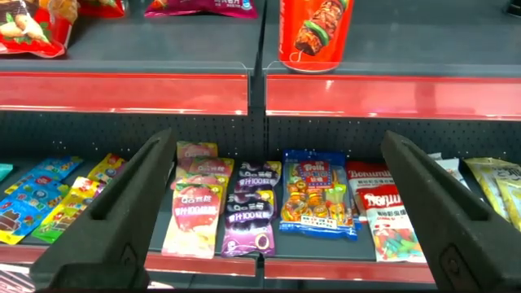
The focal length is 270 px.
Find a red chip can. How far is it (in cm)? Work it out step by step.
Location: (315, 19)
Endpoints: (279, 36), (346, 36)
Size in pixels = 346 - 279 = 67 px
Real size ~ 6.1 cm
Distance from the camera = focal length * real size / size in pixels = 270 * 6.1 / 67 = 24.6 cm
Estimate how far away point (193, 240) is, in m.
0.56
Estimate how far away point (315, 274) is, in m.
0.55
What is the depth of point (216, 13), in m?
0.40
